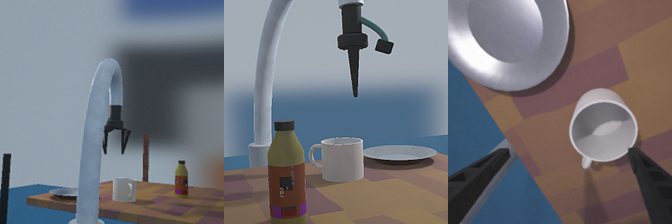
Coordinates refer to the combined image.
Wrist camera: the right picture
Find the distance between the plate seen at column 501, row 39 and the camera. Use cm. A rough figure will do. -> The camera sees the plate seen at column 501, row 39 at a depth of 26 cm.
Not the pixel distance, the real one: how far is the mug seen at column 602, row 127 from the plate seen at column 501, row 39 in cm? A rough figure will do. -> The actual distance between the mug seen at column 602, row 127 and the plate seen at column 501, row 39 is close to 22 cm.
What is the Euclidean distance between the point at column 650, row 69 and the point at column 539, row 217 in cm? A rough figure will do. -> The actual distance between the point at column 650, row 69 and the point at column 539, row 217 is close to 171 cm.
